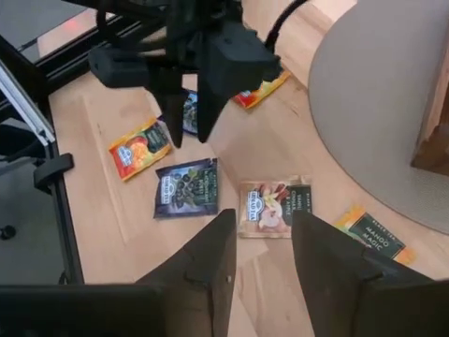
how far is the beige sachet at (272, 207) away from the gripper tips About 20.4 cm.
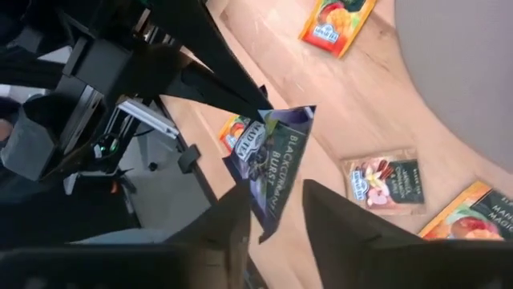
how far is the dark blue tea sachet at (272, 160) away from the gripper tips About 2.0 cm.
